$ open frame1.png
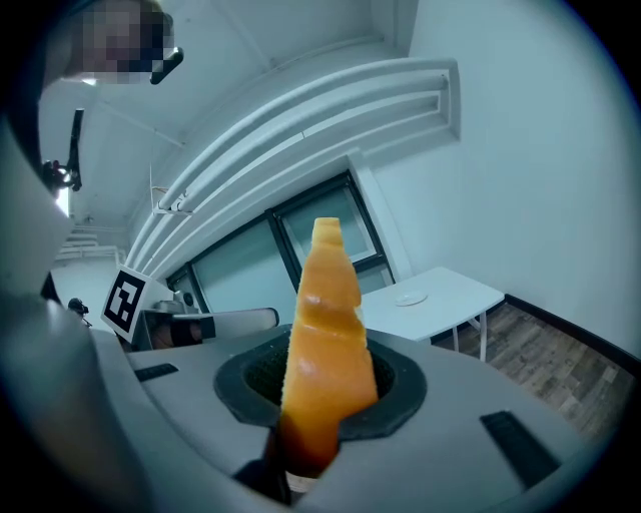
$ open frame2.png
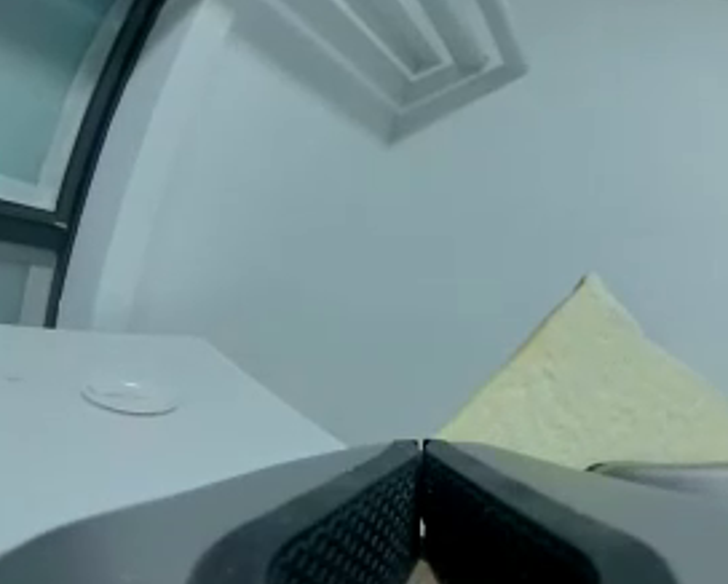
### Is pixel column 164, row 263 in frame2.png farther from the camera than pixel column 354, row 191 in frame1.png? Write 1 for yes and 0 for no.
0

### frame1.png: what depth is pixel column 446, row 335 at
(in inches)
40.4 inches

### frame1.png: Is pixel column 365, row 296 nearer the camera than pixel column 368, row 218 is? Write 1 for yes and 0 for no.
1

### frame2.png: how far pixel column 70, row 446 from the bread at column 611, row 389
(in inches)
26.3 inches

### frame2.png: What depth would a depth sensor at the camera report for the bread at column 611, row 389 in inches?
5.3 inches

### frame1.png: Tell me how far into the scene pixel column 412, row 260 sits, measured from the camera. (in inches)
40.5 inches

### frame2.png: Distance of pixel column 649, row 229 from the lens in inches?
41.0 inches

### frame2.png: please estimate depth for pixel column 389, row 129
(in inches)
63.2 inches

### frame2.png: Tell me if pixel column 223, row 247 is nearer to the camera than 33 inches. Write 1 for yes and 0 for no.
0

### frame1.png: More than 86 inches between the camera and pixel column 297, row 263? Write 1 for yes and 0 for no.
0

